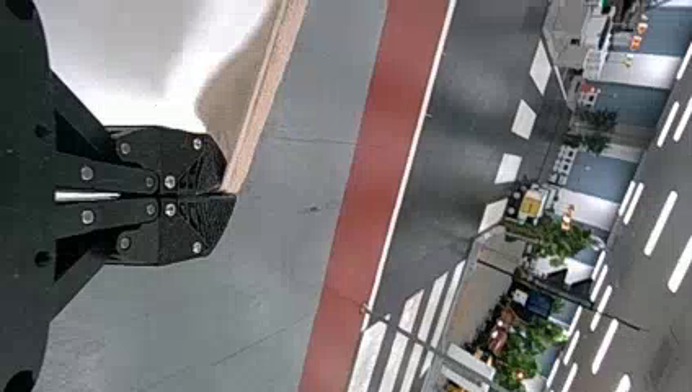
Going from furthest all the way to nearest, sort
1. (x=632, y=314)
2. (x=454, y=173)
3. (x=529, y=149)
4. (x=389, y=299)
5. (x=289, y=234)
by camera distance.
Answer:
(x=529, y=149) > (x=632, y=314) > (x=454, y=173) > (x=389, y=299) > (x=289, y=234)

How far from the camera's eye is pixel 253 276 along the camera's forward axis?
1918 mm

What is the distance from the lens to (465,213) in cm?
530.1

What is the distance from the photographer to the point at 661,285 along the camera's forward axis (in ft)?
17.93

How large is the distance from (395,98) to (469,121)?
1.85 metres

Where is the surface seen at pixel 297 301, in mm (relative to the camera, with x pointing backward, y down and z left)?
(-2341, 706, 353)

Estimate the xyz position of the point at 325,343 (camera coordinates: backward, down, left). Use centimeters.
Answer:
(-286.0, 120.8, 20.8)

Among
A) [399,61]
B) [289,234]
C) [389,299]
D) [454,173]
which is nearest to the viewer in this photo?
[289,234]

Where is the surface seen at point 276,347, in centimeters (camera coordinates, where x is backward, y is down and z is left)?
(-230.6, 99.6, 48.7)

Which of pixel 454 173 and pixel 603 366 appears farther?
pixel 603 366

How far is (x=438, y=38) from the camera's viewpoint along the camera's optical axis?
9.276 ft

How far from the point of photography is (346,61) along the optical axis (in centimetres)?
200.3

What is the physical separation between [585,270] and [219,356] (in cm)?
1389.8

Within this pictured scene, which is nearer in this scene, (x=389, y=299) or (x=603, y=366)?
(x=389, y=299)

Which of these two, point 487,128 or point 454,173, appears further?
point 487,128

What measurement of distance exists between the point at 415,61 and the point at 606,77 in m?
12.66

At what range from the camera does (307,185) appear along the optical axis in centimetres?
205.7

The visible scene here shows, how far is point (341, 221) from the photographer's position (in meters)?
2.49

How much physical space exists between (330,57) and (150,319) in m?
1.51

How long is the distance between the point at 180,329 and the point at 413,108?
2.21 m

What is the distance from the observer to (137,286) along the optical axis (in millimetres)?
1390

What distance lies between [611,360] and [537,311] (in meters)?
5.67

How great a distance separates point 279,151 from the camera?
1.79 metres
